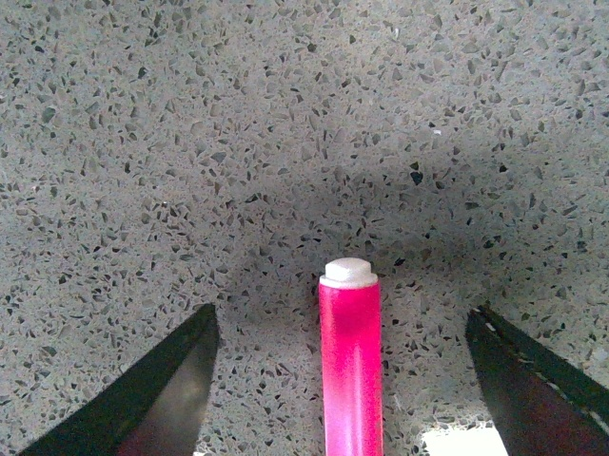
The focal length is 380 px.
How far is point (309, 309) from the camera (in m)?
0.104
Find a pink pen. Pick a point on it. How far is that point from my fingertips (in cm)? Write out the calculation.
Where the fingertips would meet: pixel (334, 317), depth ≈ 10.0 cm
Pink pen: pixel (349, 290), depth ≈ 9.1 cm
Ahead = object depth - fingertip depth = 9.1 - 10.0 = -0.9 cm
Right of the fingertips ≈ 0.3 cm
Down from the fingertips ≈ -0.9 cm
Distance = sqrt(ahead^2 + right^2 + down^2) = sqrt((-0.9)^2 + 0.3^2 + (-0.9)^2) = 1.3 cm
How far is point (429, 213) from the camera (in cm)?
10.0
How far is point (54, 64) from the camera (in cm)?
10.7
